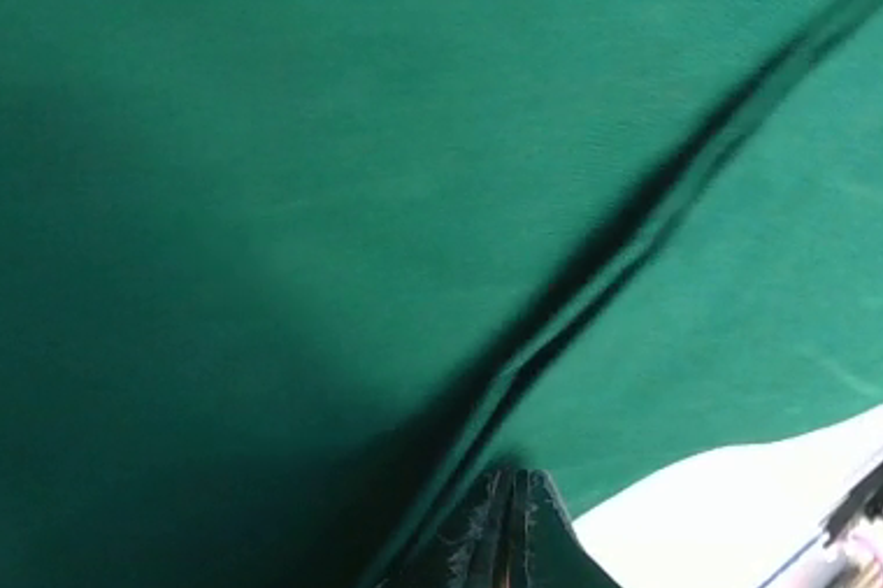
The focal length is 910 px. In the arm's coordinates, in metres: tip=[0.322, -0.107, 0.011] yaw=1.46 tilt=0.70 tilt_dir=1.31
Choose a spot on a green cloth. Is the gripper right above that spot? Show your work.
Green cloth: at (247, 98)
Where the gripper would land: (505, 468)
Offset right in the picture ≈ -0.022 m
Offset up in the picture ≈ 0.087 m
Picture right, in the arm's axes = (cos(yaw), sin(yaw)) = (cos(1.46), sin(1.46)) = (0.111, 0.994)
Picture up, in the arm's axes = (-sin(yaw), cos(yaw)) = (-0.994, 0.111)
Move = offset right · picture right + offset up · picture up = -0.022 · (0.111, 0.994) + 0.087 · (-0.994, 0.111) = (-0.089, -0.012) m
Goal = tip + move = (0.322, -0.107) + (-0.089, -0.012) = (0.233, -0.119) m
Distance to move = √((-0.089)² + (-0.012)²) = 0.090 m
Lined up (within 0.02 m)? 0.090 ≥ 0.02, so no
